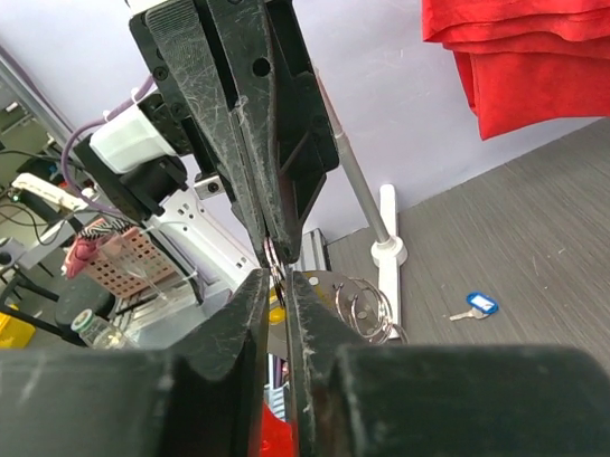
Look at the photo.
Depth reading at pixel (448, 300)?
A. 65.4 cm
B. 95.6 cm
A
Depth of pixel (131, 200) from the viewer?
A. 100.0 cm
B. 53.0 cm
B
Say the depth of pixel (298, 122).
A. 21.0 cm
B. 10.4 cm
A
